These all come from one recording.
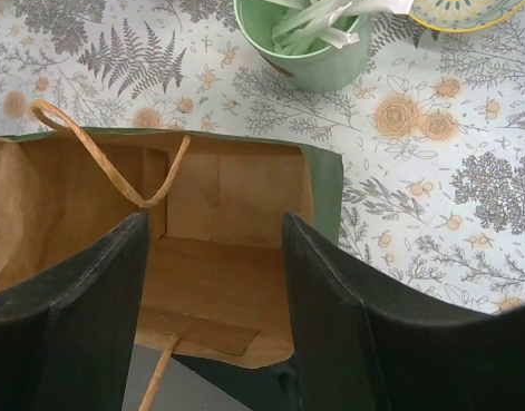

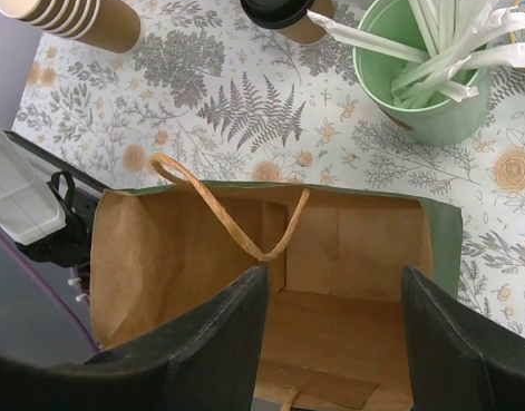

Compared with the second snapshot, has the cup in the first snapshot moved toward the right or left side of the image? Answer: Left.
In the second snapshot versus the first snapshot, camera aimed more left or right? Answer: Left.
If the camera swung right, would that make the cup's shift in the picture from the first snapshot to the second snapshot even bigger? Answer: No.
